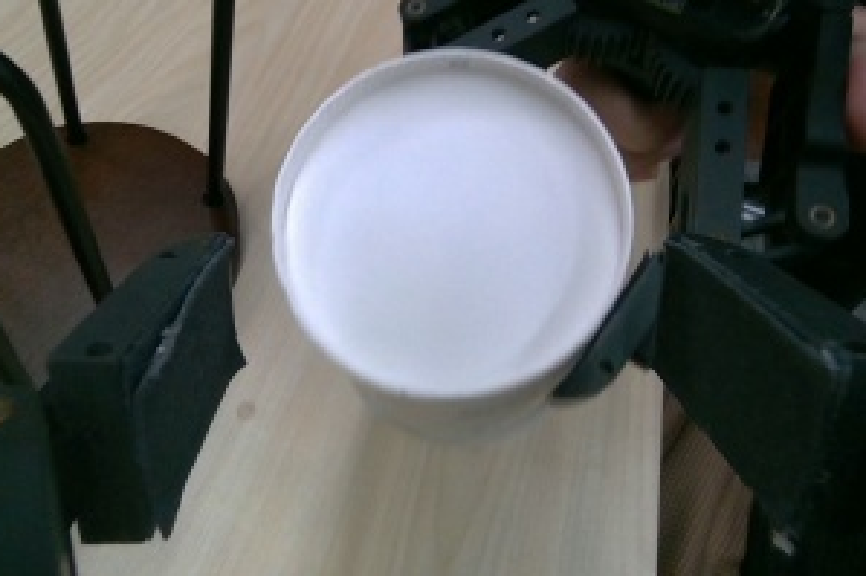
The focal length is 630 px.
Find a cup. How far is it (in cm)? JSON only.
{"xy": [456, 204], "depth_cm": 9.5}
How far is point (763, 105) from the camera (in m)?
0.16
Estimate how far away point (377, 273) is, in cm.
9.3
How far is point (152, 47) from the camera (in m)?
0.32
